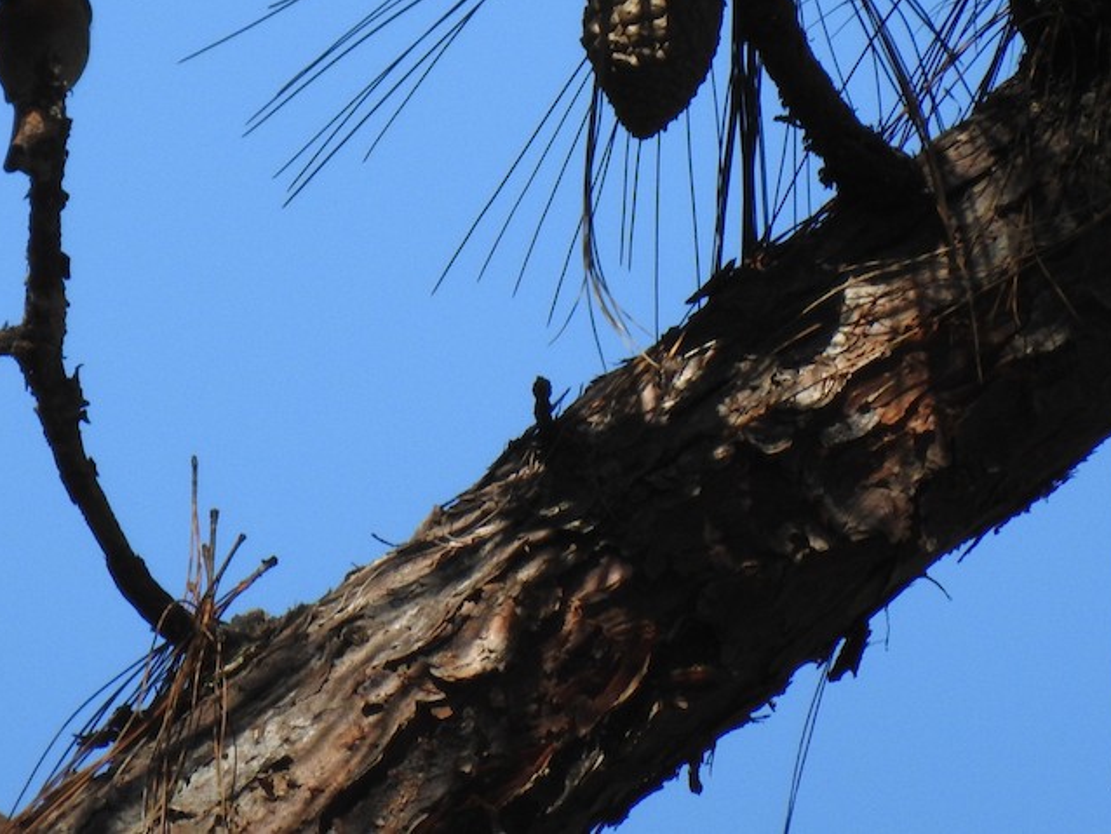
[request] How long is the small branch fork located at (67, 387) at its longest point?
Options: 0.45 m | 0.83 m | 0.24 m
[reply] 0.24 m
